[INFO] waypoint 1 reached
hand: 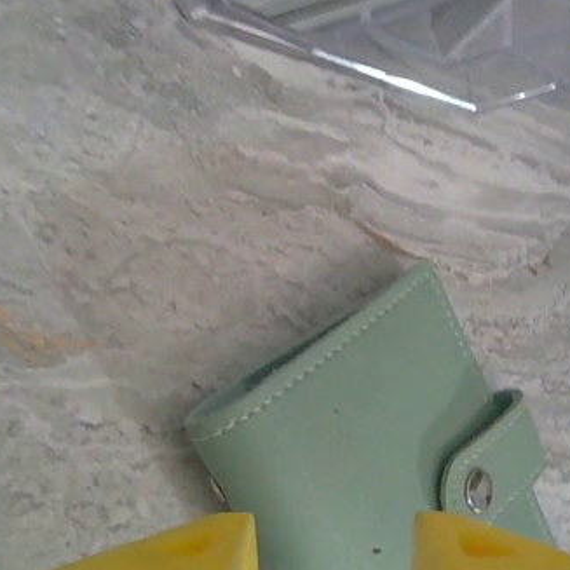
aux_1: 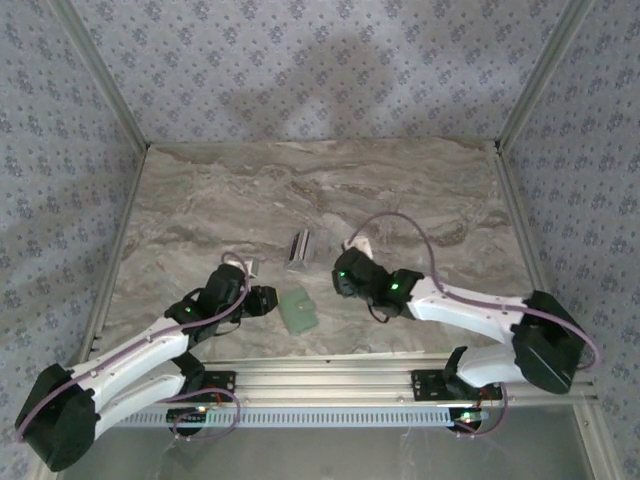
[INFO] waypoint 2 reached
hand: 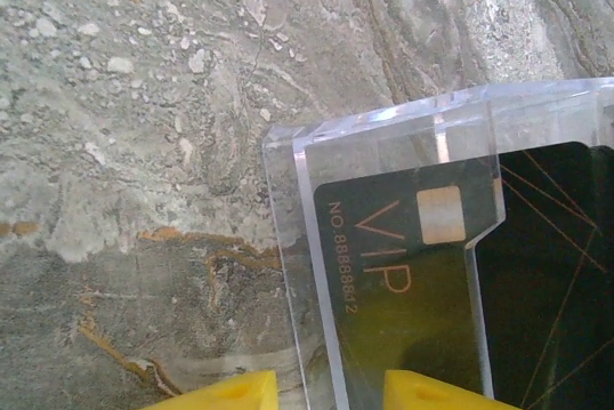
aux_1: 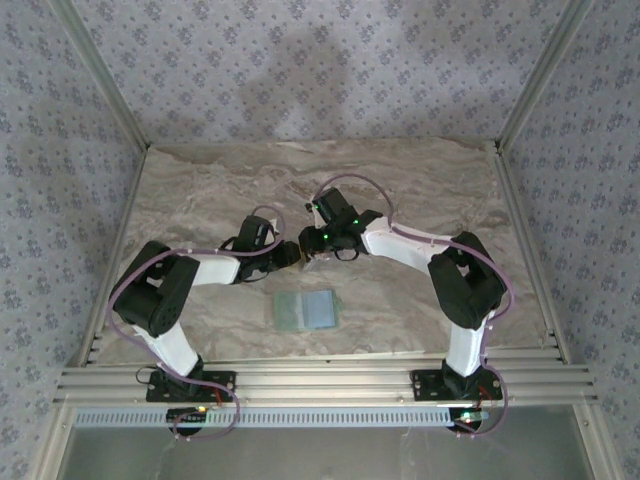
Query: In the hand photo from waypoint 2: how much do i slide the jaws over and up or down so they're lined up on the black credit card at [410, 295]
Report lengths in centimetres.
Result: 1.6 right / 2.0 up
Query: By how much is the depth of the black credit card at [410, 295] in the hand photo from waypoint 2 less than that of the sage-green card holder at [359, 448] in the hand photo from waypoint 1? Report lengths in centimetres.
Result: 5.7
